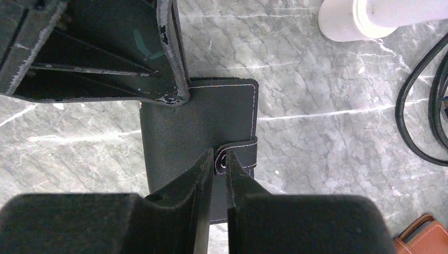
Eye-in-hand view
TCP lateral offset to the tan stitched leather wallet (inches; use signs: + is right) ... 8
sideways offset of the white plastic pipe stand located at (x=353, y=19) from fingertips (inches; count right as positive) ... 3
